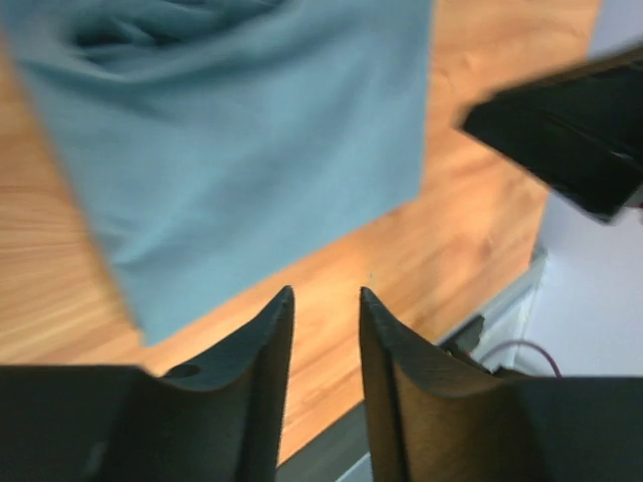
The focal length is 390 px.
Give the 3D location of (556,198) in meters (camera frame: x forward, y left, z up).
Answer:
(0.658, -0.386, 0.077)

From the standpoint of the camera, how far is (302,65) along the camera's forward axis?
21.5 cm

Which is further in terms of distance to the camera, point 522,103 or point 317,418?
point 317,418

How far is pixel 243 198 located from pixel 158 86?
0.238ft

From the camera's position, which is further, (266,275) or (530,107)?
(266,275)

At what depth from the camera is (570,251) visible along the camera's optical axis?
0.684 m

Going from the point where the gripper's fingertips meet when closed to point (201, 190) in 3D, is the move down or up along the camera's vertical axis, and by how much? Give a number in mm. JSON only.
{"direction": "up", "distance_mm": 49}

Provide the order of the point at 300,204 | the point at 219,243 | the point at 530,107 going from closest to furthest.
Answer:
the point at 530,107
the point at 219,243
the point at 300,204

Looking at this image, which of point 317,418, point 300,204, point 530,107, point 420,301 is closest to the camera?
point 530,107

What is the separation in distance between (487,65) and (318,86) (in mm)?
231

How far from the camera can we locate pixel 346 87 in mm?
241

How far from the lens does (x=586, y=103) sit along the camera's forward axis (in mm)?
153

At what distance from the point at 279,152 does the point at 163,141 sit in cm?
6.6

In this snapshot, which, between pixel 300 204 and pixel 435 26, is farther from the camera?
pixel 435 26

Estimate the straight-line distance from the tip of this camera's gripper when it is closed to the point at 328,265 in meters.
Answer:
0.195

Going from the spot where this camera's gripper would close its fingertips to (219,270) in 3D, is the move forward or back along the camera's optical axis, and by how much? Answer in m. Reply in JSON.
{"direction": "forward", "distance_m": 0.082}

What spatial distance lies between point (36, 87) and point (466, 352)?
60.2cm

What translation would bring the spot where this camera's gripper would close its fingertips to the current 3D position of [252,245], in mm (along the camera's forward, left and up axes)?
(91, 45, 19)

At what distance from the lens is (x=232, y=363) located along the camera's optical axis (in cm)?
7.9

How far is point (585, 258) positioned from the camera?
66.7 cm

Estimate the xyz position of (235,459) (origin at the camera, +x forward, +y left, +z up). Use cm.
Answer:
(6.2, 1.5, -3.5)

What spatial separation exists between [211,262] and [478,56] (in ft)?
1.009

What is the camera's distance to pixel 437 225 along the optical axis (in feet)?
1.425

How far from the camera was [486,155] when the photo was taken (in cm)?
44.1

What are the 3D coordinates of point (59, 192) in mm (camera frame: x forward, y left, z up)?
(192, 133, 26)

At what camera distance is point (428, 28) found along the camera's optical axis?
27.9cm

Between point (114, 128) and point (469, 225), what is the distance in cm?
41.2
